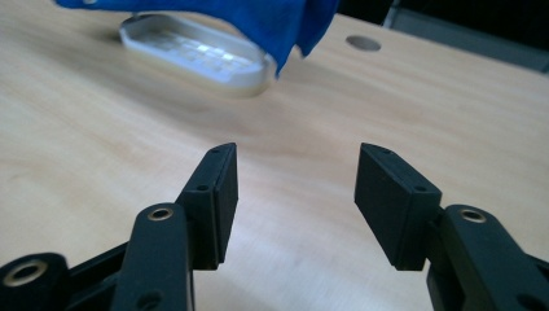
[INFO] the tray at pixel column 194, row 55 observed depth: 281 millimetres
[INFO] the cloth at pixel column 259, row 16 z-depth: 208 millimetres
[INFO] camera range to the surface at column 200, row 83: 263 millimetres
